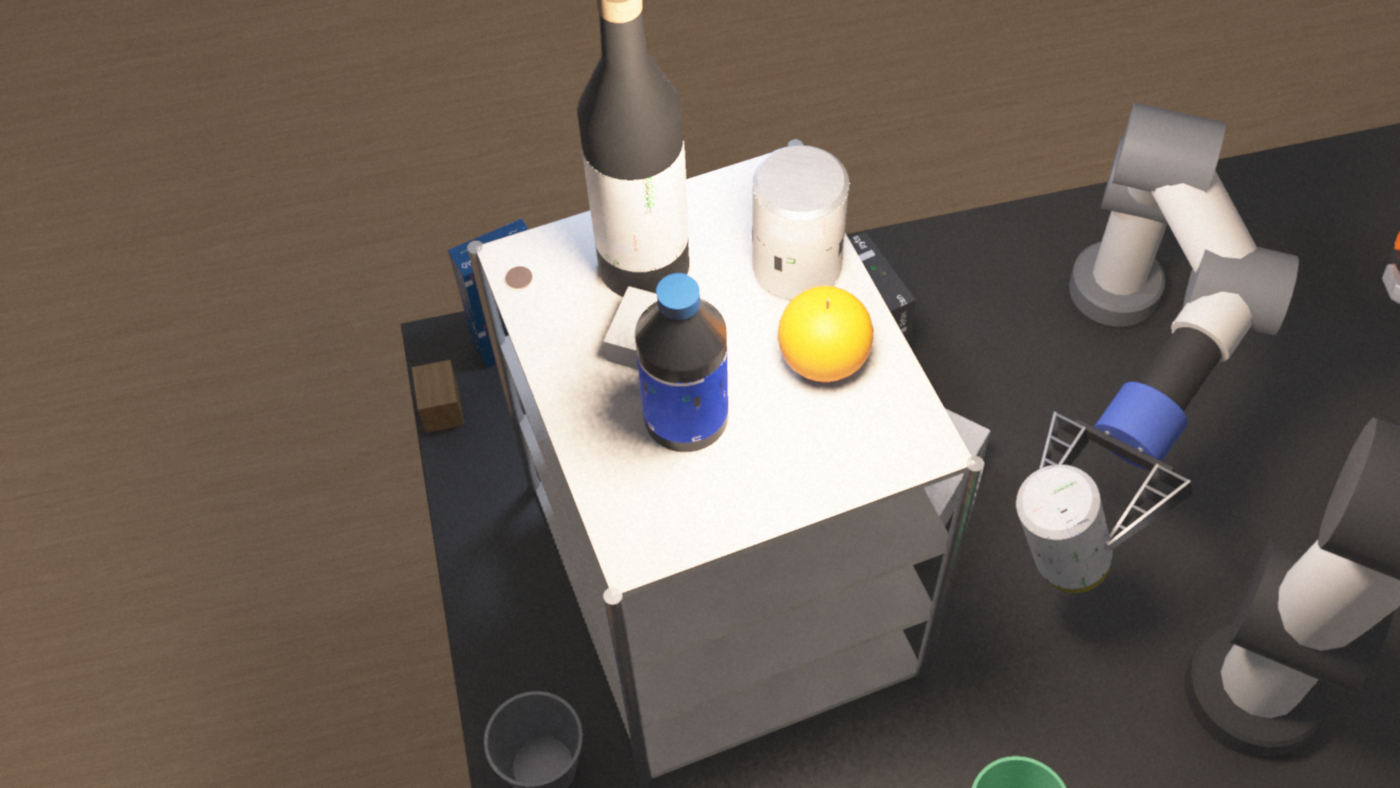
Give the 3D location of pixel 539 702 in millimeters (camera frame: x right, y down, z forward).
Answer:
(-150, 289, 1428)

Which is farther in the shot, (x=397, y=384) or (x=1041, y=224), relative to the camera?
(x=397, y=384)

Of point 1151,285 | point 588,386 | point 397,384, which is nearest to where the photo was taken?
point 588,386

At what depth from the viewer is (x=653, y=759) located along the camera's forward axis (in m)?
1.455

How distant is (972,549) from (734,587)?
1.351ft

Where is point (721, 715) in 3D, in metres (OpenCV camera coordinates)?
(0.021, 0.312, 1.477)

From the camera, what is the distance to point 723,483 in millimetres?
1147

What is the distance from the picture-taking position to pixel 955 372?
5.550ft

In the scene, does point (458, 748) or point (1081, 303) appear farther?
point (458, 748)

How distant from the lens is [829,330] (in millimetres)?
1140

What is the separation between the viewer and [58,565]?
2653 mm

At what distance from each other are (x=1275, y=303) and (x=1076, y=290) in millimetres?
341

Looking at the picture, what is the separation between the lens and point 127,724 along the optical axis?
2.495 meters

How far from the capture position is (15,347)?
2904 millimetres

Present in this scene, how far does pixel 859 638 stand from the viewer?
1370mm

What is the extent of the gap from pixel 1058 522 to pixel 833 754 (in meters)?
0.337

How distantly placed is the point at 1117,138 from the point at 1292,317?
1.468m

